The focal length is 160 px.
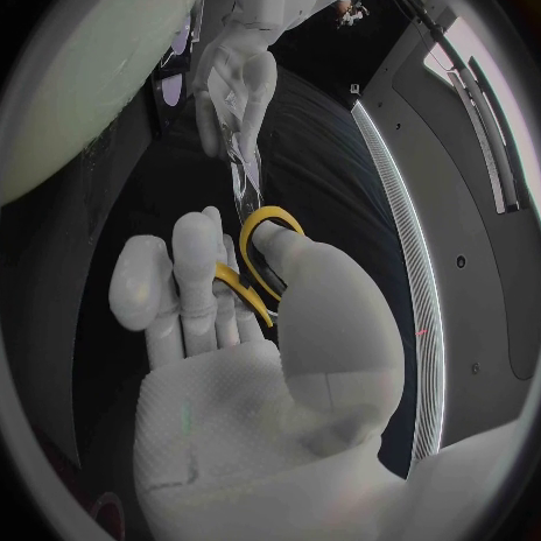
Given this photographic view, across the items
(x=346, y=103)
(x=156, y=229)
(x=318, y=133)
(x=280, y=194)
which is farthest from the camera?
(x=346, y=103)

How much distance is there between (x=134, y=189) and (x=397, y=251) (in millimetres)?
1730

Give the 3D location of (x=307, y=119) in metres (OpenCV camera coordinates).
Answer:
(0.309, -1.005, 1.054)

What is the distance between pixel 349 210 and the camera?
91.0 centimetres

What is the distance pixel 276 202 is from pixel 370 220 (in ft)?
2.556

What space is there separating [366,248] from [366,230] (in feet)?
0.420

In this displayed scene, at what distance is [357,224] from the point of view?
2.996ft

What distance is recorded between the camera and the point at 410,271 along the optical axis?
1032mm

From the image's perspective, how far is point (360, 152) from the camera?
4.390ft

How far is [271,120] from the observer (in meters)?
0.851

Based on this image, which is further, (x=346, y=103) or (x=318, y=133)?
(x=346, y=103)

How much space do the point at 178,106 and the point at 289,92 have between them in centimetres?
146.3

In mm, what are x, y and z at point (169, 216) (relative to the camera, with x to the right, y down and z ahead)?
(-347, -148, 462)

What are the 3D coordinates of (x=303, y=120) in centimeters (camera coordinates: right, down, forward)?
(26.9, -96.0, 102.2)

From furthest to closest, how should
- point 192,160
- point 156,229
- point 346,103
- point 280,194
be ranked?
point 346,103, point 280,194, point 192,160, point 156,229

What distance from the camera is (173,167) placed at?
50.8cm

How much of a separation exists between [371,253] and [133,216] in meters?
1.242

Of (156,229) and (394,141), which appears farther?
(394,141)

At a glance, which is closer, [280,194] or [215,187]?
[215,187]

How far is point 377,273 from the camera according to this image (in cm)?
88.5

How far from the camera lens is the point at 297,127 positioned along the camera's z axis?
94.7cm

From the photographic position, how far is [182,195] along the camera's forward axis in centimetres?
50.0

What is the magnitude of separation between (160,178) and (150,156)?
0.127m
